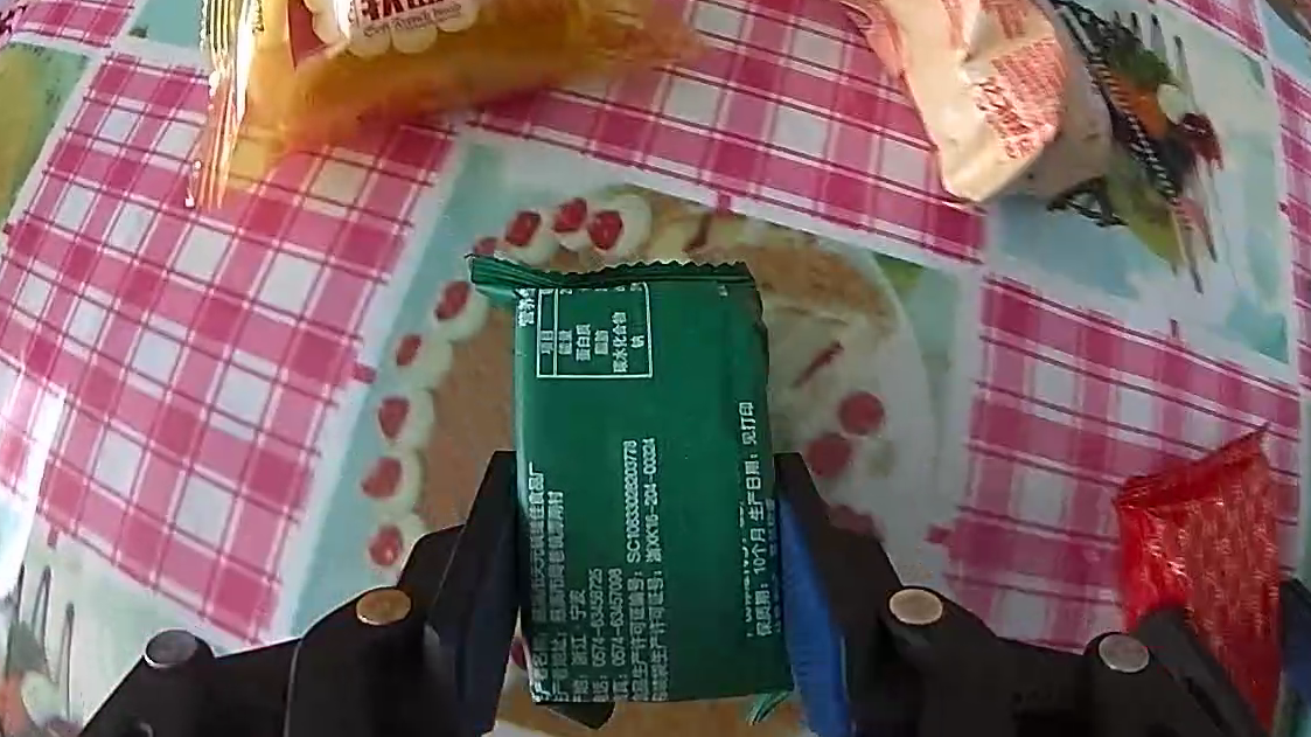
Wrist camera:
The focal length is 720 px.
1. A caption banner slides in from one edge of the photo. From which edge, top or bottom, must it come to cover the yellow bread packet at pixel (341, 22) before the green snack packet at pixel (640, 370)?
top
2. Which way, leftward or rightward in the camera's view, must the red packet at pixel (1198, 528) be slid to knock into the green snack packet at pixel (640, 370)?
leftward
